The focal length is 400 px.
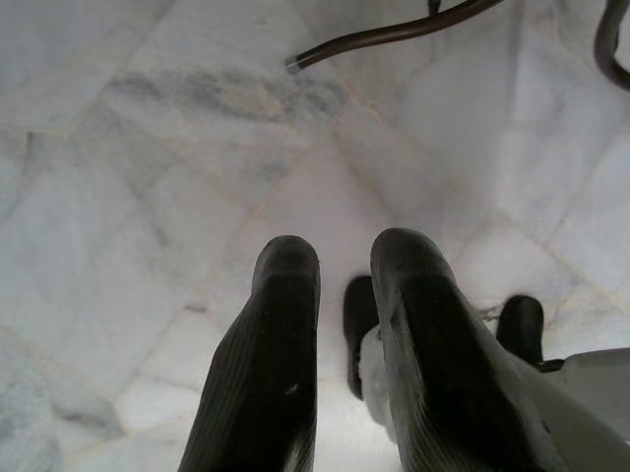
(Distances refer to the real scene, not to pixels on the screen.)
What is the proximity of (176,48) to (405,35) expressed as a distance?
0.372 metres

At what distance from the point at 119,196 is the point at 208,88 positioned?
22.8 centimetres

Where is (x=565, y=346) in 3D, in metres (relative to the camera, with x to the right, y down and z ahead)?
(0.405, 0.182, 0.651)

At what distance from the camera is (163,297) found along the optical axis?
644 millimetres

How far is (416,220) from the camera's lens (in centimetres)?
65.0

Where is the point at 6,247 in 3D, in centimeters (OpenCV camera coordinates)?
(-50.5, 2.0, 64.6)

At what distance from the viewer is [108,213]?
0.649 meters

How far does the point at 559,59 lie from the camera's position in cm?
66.6

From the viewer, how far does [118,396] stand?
2.093ft

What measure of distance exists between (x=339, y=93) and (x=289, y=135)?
106 mm

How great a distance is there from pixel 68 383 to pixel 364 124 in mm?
635

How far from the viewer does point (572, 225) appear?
0.658 metres

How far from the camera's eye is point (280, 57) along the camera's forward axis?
654mm

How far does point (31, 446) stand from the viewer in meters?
0.635

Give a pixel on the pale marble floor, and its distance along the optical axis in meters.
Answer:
(148, 147), 0.651 meters
